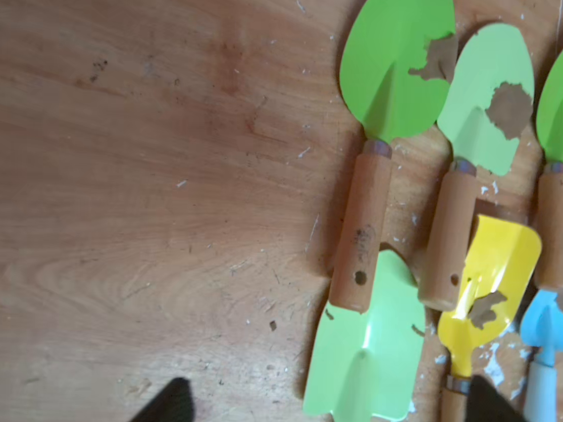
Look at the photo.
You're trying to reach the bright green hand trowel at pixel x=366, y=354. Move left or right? right
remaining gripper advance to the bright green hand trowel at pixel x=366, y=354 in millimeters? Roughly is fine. 85
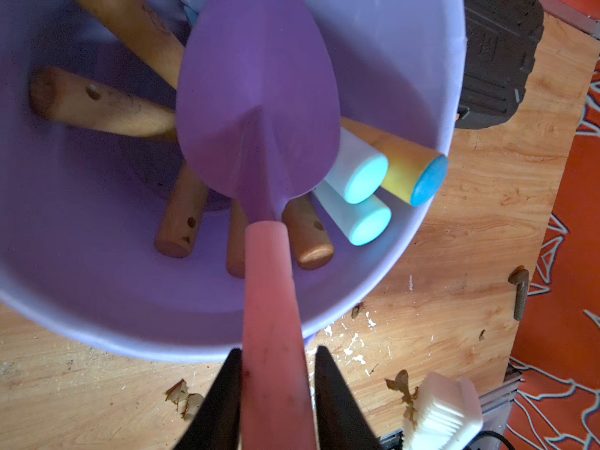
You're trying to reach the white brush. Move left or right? right
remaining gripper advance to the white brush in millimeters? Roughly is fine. 37
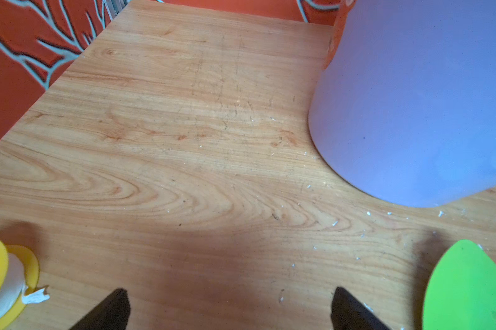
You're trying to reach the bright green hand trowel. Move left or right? right
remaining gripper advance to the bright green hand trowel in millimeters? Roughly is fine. 32
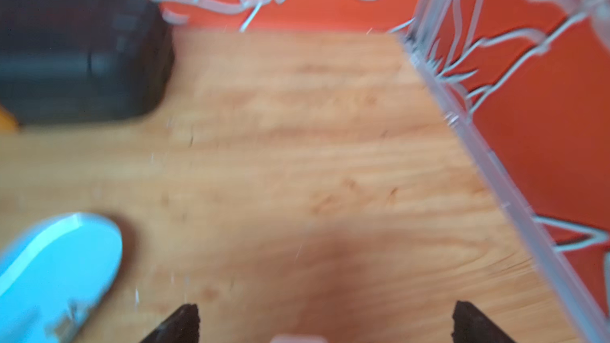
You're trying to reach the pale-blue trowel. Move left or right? left
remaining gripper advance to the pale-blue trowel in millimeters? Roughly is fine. 47
